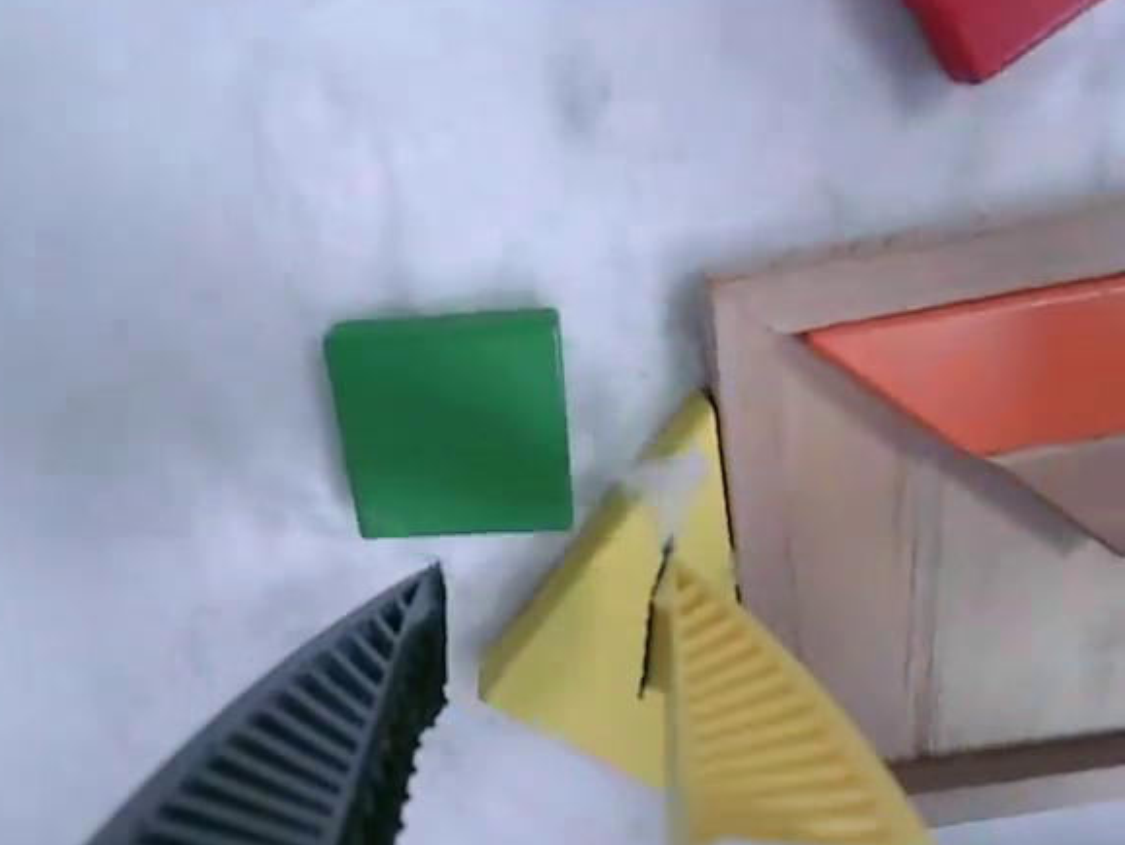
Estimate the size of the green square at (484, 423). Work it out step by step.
True span ≈ 3.6 cm
Endpoints: (340, 432), (565, 418)
Span in the image = sqrt((565 - 340)^2 + (432 - 418)^2) = 225 px
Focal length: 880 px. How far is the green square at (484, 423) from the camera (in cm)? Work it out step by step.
Distance from the camera = focal length * true span / span in the image = 880 * 3.6 / 225 = 14.1 cm
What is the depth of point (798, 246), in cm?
13.3
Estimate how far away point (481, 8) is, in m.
0.120
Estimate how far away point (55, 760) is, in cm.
18.2
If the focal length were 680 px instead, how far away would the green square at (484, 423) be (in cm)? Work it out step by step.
Distance from the camera = focal length * true span / span in the image = 680 * 3.6 / 225 = 10.9 cm
